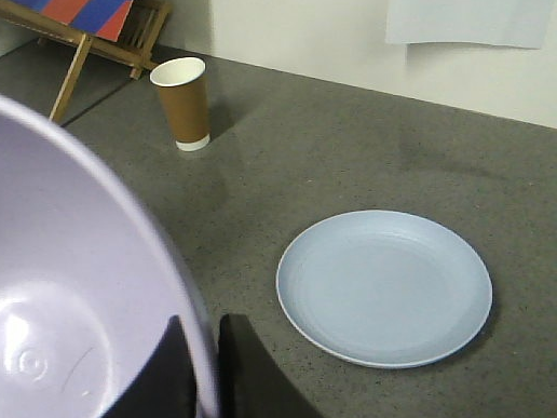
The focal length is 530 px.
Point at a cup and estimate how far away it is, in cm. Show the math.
Position in the image: (179, 78)
Edge pixels: (176, 59), (183, 150)
Span in pixels = sqrt((183 - 176)**2 + (150 - 59)**2) = 91 px
Physical span ~ 14.6 cm
Distance = focal length * physical span / span in pixels = 530 * 14.6 / 91 = 85.0 cm
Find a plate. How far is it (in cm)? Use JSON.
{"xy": [382, 288], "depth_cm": 59.5}
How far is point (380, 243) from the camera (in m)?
0.644
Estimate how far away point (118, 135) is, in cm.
97.0
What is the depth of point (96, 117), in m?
1.039
